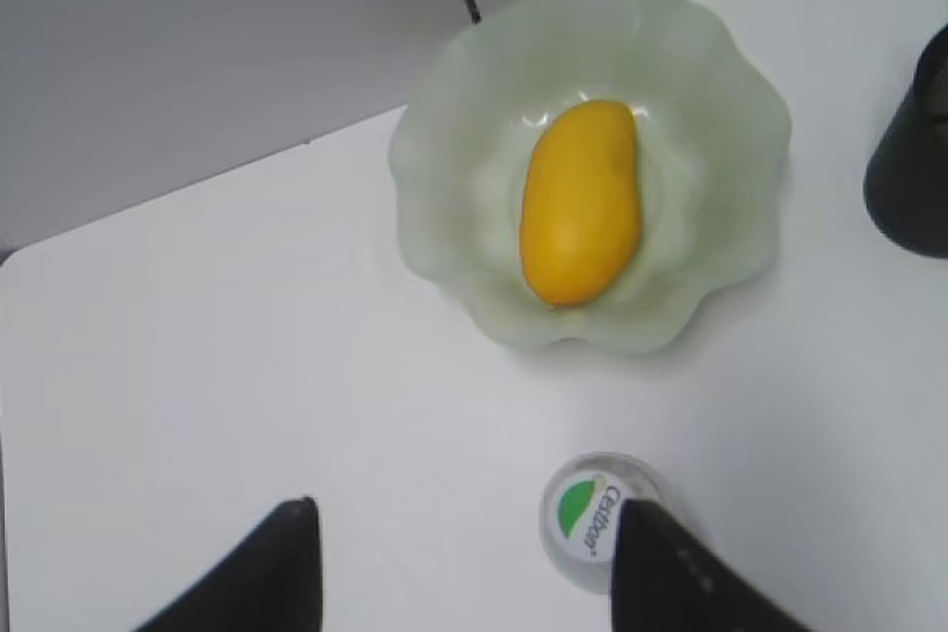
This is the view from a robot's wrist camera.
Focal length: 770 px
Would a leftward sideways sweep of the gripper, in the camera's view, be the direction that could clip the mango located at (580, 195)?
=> no
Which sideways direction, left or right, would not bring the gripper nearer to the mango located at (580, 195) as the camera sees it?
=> left
